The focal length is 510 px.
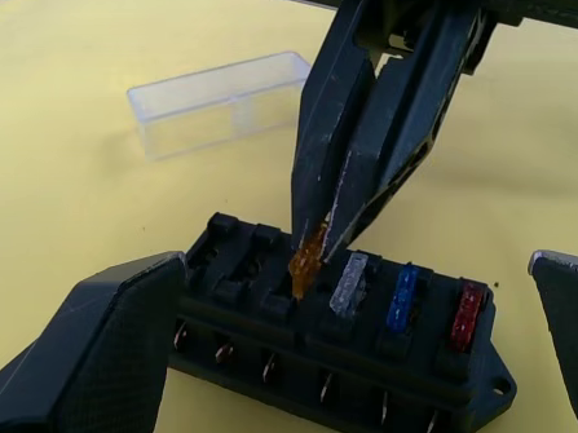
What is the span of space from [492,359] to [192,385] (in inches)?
3.60

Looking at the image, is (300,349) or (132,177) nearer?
(300,349)

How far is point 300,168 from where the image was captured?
0.411 feet

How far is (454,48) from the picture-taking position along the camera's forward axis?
0.392 feet

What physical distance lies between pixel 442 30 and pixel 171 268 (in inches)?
3.34

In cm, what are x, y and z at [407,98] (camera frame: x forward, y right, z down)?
(11.9, 2.8, -2.8)

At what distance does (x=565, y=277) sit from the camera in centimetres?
8.8

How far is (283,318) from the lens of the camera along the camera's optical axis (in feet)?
0.451

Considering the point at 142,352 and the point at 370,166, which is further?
the point at 370,166

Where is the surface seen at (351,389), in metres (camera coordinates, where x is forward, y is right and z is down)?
(0.141, 0.017, 0.048)

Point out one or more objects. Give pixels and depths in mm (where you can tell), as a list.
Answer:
- small amber blade fuse (307, 265): 127 mm
- red fuse (466, 316): 129 mm
- blue fuse (401, 296): 134 mm
- clear colourless rectangular plastic cover (221, 104)
- grey fuse (348, 285): 138 mm

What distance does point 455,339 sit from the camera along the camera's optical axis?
4.93 inches

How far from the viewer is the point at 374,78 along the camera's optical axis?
128mm

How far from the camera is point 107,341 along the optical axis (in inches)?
2.68

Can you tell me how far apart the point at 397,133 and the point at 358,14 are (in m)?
0.036

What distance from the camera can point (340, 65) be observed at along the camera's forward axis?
126 millimetres

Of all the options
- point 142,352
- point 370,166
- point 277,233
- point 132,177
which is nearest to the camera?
point 142,352
